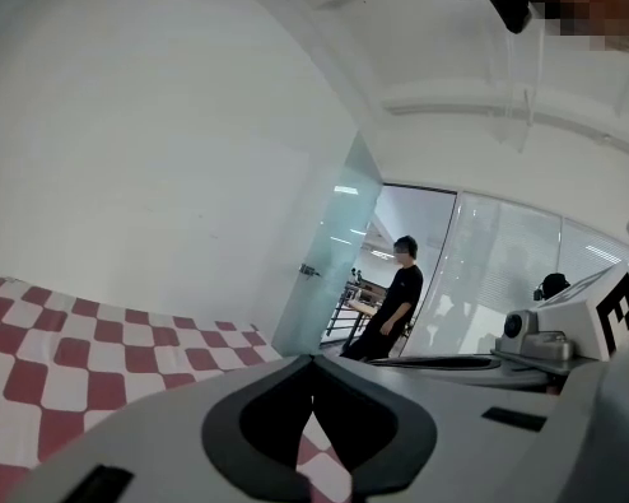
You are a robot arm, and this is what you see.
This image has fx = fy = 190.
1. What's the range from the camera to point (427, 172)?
~6.4 ft
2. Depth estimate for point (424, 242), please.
~6.7 ft
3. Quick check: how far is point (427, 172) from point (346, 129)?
~3.5 ft
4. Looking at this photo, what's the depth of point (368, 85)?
~6.5 ft
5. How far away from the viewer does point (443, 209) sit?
~6.3 ft
